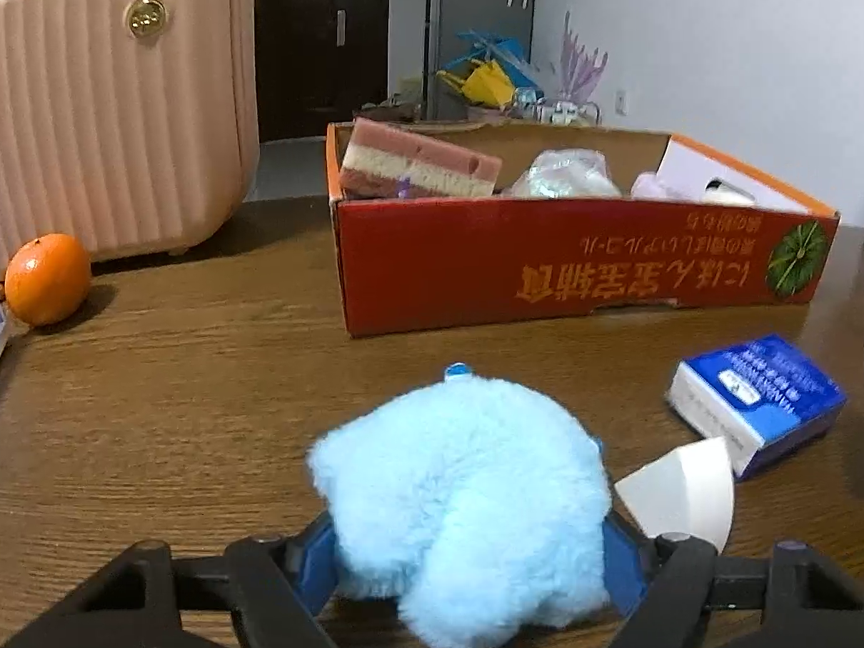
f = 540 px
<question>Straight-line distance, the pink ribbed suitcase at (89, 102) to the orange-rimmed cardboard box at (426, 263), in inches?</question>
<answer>10.3</answer>
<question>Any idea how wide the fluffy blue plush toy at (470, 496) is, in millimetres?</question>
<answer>73</answer>
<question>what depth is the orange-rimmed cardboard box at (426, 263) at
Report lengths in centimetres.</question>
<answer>24.5</answer>
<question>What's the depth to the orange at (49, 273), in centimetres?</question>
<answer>24.5</answer>
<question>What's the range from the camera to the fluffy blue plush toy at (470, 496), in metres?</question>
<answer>0.131</answer>
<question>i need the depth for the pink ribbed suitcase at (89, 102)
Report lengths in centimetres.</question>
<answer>24.5</answer>
